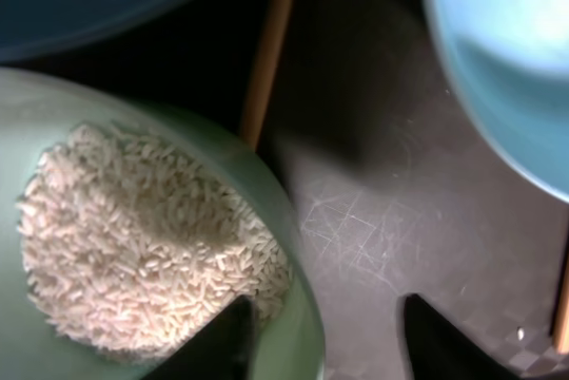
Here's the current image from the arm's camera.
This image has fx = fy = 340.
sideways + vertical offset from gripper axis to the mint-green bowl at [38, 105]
left by 76 mm, then up by 53 mm
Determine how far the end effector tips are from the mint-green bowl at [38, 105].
95 mm
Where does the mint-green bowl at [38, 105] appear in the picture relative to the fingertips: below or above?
above
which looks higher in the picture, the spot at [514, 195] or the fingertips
the spot at [514, 195]
